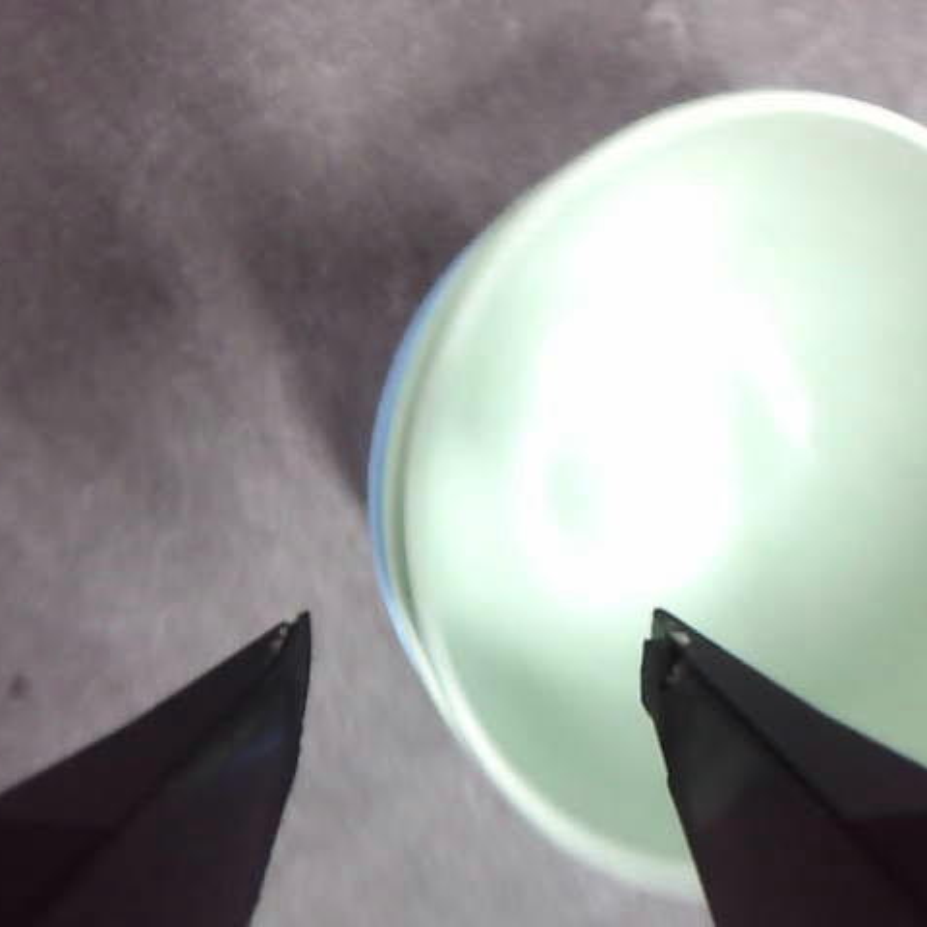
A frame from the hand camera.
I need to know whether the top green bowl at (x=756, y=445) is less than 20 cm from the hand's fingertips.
yes
